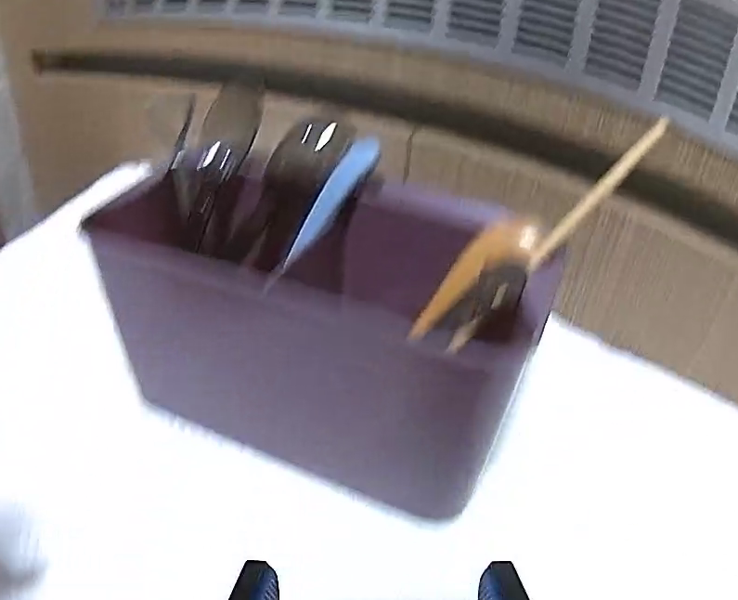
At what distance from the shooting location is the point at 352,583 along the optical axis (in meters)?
0.211

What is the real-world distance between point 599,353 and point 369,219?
0.558 feet

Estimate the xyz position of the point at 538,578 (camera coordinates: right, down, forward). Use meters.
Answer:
(0.073, 0.115, 0.214)

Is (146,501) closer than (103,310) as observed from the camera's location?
Yes

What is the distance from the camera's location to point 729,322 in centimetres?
28.1

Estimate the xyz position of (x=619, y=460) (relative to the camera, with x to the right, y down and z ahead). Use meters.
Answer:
(0.129, 0.077, 0.265)

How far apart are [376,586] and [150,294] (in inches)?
5.94

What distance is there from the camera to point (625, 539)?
230 mm

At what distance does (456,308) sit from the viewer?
0.221 m

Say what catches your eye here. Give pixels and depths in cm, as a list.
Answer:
- grey vent grille [521,10]: 26.4 cm
- white cloth [57,391]: 28.5 cm
- wooden spoon [484,270]: 21.9 cm
- blue spoon [335,196]: 24.4 cm
- thin wooden stick [604,187]: 20.2 cm
- maroon utensil holder [307,372]: 20.8 cm

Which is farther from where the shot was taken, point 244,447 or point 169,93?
point 169,93

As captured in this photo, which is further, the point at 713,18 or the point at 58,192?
the point at 58,192

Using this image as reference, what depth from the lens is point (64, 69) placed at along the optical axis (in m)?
0.489

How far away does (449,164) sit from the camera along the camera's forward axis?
0.340m

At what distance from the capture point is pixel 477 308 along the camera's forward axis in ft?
0.706

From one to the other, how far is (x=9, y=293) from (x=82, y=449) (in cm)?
16.9

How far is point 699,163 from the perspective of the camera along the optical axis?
0.829 feet

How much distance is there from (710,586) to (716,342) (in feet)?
0.470
